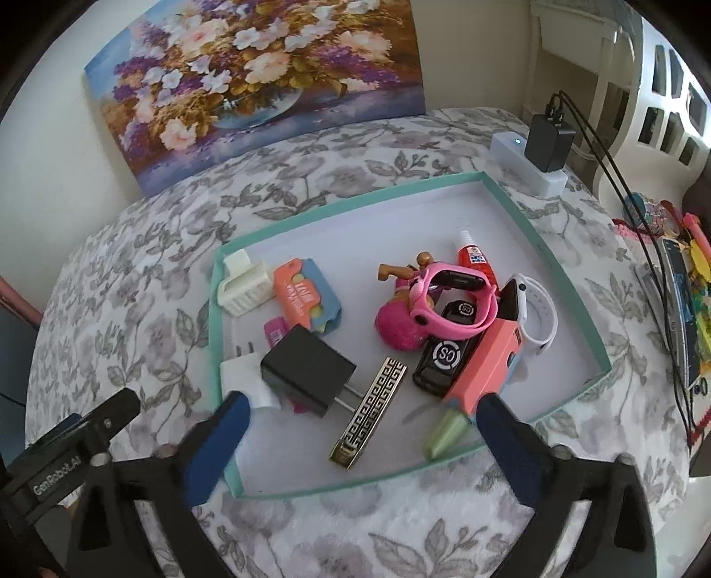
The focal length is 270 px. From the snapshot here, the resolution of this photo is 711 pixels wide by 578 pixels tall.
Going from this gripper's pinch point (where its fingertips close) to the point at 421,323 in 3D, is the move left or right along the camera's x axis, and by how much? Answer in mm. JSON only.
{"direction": "right", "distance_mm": 36}

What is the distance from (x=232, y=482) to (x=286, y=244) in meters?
0.226

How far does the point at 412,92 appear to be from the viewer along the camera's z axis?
0.341m

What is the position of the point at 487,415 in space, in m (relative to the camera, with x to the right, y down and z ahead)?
(0.049, 0.040, 0.093)

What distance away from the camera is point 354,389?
0.182 m

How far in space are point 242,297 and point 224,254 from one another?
69 mm

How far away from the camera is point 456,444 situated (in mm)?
166

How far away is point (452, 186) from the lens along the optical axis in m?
0.253

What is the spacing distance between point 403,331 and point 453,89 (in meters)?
0.523

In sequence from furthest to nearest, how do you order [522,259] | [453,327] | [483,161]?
[483,161], [522,259], [453,327]

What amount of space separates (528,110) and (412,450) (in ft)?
2.163

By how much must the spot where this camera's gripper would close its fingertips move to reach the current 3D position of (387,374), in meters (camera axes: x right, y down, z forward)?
(0.017, 0.004, 0.046)

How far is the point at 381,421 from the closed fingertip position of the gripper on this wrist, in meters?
0.068

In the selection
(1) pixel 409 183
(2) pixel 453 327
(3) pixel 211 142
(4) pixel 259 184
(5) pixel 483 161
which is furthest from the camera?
(3) pixel 211 142

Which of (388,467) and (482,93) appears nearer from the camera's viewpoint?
(388,467)

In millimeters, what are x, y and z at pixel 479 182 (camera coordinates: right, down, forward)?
(129, -141, 251)

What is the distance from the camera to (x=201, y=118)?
329mm

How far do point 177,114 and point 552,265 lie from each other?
1.962 feet

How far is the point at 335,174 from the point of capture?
1.042 ft

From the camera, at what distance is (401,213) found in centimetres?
26.4

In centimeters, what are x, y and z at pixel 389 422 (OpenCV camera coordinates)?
(2.1, 7.7, 18.1)

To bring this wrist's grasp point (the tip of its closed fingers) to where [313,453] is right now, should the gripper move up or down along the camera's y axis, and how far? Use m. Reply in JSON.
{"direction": "down", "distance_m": 0.065}

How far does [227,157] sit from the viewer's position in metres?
0.404

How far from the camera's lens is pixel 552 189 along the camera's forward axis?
24.7 centimetres

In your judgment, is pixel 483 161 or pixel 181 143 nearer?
pixel 483 161

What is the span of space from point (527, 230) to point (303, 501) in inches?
11.63
